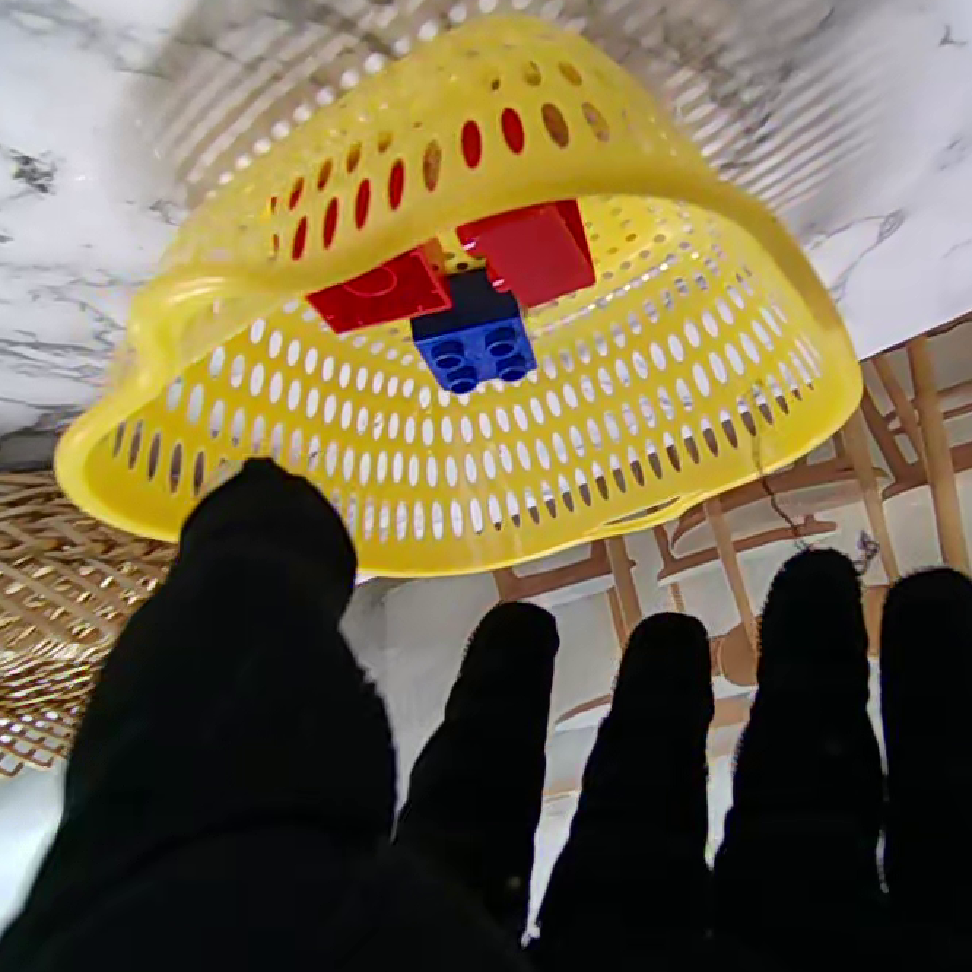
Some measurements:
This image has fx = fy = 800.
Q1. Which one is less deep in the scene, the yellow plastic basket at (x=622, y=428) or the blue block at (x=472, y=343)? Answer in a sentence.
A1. Checking the yellow plastic basket at (x=622, y=428) against the blue block at (x=472, y=343), the one with less depth is the blue block.

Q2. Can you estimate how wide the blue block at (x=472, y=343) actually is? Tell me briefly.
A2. Measured across, the blue block at (x=472, y=343) comes to 3.2 centimeters.

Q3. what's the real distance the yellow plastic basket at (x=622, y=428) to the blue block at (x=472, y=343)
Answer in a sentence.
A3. Measured in 3D, the distance from the yellow plastic basket at (x=622, y=428) to the blue block at (x=472, y=343) is 6.1 centimeters.

